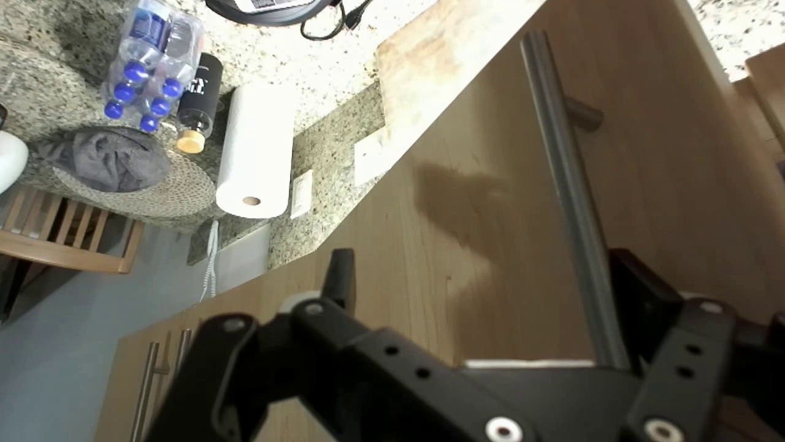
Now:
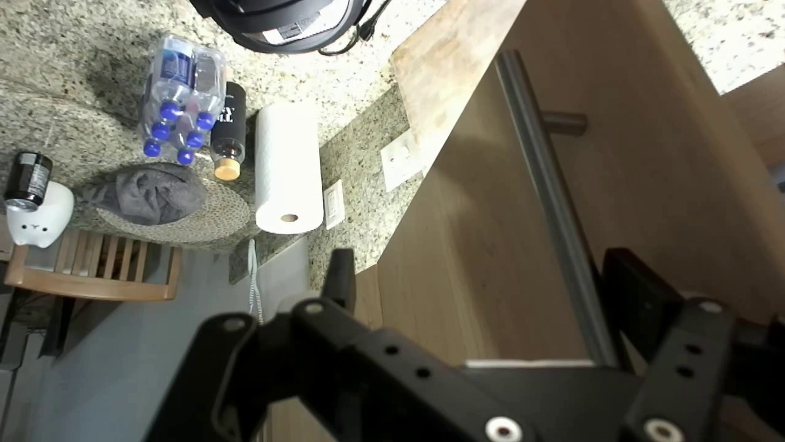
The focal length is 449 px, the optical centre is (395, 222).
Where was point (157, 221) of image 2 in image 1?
[116, 189]
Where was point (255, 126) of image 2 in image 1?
[230, 104]
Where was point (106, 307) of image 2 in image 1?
[61, 276]
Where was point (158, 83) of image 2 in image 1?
[126, 41]
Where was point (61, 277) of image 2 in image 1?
[9, 236]
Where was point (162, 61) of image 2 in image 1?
[134, 20]
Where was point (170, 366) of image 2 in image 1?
[116, 343]
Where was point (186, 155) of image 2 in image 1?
[150, 121]
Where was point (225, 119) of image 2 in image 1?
[196, 90]
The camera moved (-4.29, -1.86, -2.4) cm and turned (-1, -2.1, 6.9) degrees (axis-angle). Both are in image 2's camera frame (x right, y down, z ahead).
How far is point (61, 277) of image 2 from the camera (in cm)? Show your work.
Match in image 1: (9, 236)
Lens distortion: small
With the camera's turn undone = (9, 236) rotated by (1, 2.1, -6.9) degrees = (41, 272)
Shift in x = 41 - 61 = -20 px
Pixels from centre = 41 - 395 = -354 px
Depth = (focal length * move right - pixels from centre * move ahead) / shift = (449 * (-4.29) - (-354) * (-2.4)) / (-20) = (-1926.21 - 849.6) / (-20) = -2775.81 / (-20) = 138.8 cm
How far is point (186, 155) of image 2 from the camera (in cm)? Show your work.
Match in image 1: (150, 121)
Lens distortion: small
With the camera's turn undone = (150, 121) rotated by (1, 2.1, -6.9) degrees = (160, 144)
Shift in x = 160 - 186 = -26 px
Pixels from centre = 160 - 395 = -235 px
Depth = (focal length * move right - pixels from centre * move ahead) / shift = (449 * (-4.29) - (-235) * (-2.4)) / (-26) = (-1926.21 - 564) / (-26) = -2490.21 / (-26) = 95.8 cm
